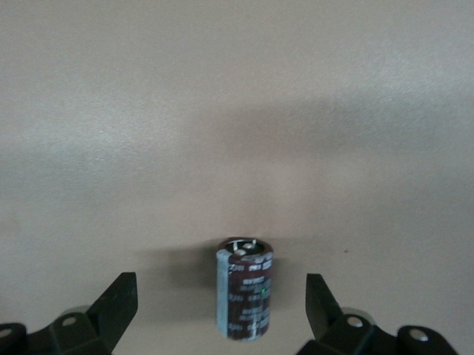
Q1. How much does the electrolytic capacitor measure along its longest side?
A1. 5.2 centimetres.

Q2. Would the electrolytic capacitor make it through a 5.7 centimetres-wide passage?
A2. Yes.

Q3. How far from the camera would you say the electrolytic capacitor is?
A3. 14.1 centimetres.

